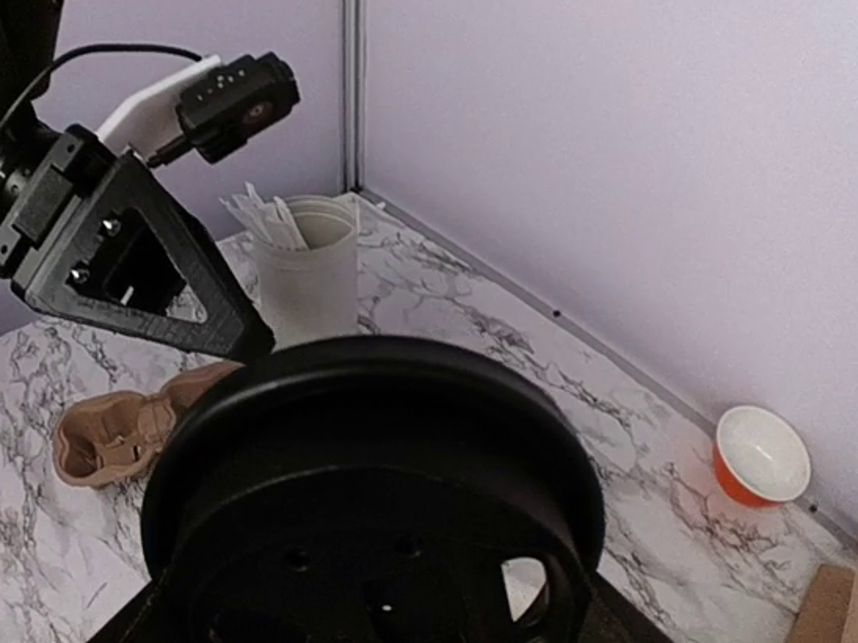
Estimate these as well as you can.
how much do we translate the arm in the plane normal to the approach direction to target the black lid seen at (x=374, y=518)
No need to be exact. Answer in a sentence.
Answer:
To point right at the black lid seen at (x=374, y=518), I need to shift 0 cm left and 3 cm up.
Estimate the distance between the camera and the black lid seen at (x=374, y=518). No need to be exact. Answer in a sentence.
Answer:
From where the picture was taken, the black lid seen at (x=374, y=518) is about 7 cm away.
